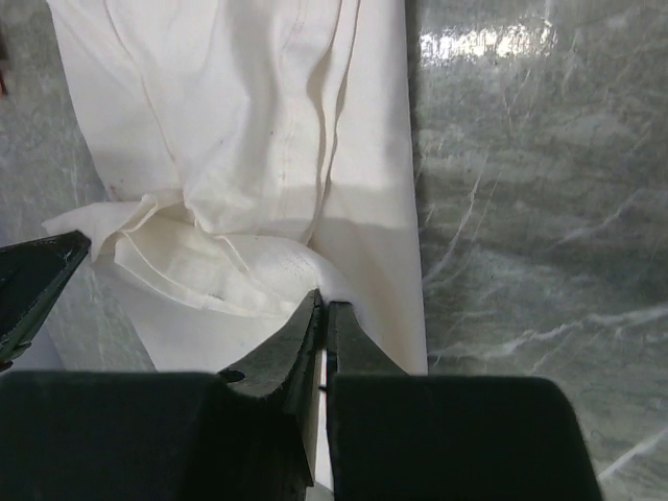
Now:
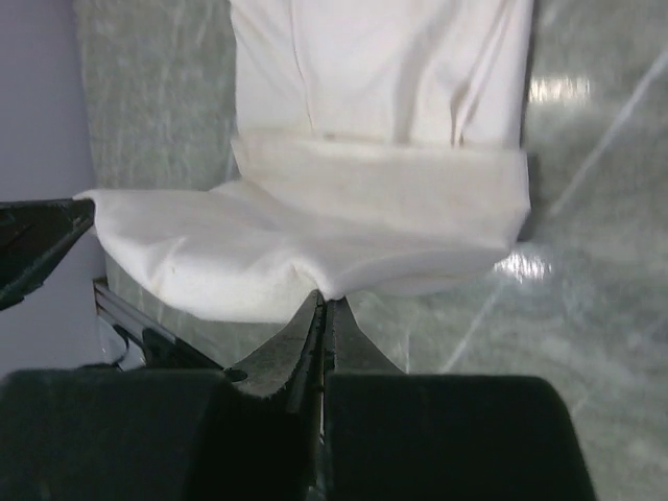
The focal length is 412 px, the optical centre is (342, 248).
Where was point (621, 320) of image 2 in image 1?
out of view
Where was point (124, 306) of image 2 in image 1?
hidden
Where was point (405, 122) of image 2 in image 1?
hidden
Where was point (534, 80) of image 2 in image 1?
hidden
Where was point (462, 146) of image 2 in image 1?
hidden
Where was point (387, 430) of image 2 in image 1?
on the gripper
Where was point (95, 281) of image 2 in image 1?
hidden
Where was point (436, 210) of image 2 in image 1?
hidden
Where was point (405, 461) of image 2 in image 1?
on the gripper
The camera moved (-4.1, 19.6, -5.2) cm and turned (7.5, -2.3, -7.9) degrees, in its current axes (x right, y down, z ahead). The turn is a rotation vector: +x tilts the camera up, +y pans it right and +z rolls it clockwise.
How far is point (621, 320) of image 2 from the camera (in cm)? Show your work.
In image 1: out of view, so can't triangulate
Depth by eye ≈ 22.1 cm
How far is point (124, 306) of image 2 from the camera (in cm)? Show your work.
In image 1: hidden, so can't triangulate
Depth by eye ≈ 67.2 cm
